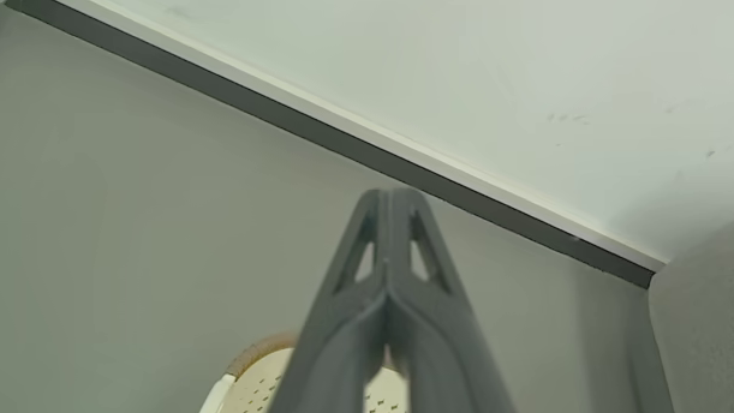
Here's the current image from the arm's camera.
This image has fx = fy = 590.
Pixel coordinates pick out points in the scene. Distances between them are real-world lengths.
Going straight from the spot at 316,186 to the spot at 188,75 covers 22.0 cm.
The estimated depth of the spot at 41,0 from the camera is 69.6 cm.
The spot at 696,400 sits 59.7 cm from the camera.
